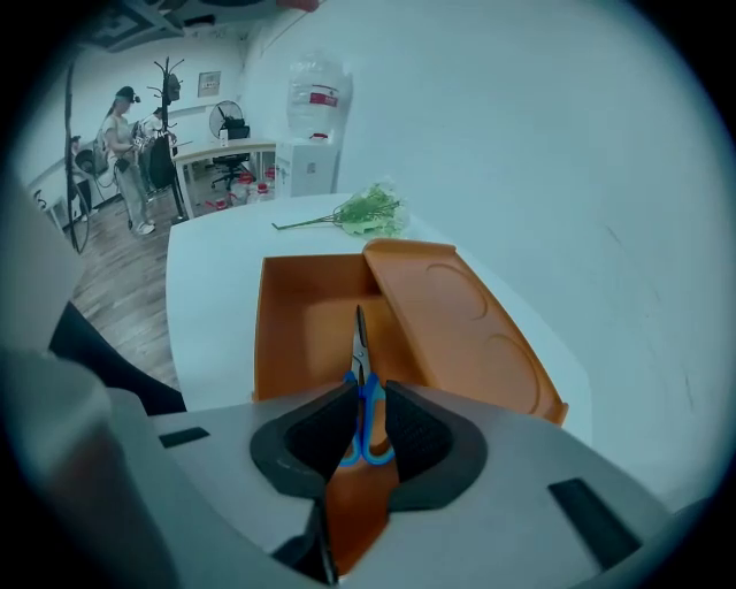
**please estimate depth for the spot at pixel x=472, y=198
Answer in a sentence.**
It's roughly 48 cm from the lens.

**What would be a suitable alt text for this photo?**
A gripper holds blue-handled scissors over an open orange box on a white table.

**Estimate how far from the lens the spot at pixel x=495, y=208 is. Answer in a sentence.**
I'd say 43 cm.

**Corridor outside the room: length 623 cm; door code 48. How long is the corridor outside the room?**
The corridor outside the room is 623 cm long.

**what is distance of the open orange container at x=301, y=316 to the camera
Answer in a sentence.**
The depth is 18 cm.

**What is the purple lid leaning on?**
The lid is orange, not purple; it leans on the box.

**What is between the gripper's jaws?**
A pair of scissors

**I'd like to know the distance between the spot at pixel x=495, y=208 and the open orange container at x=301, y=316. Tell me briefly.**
Just about 59 cm.

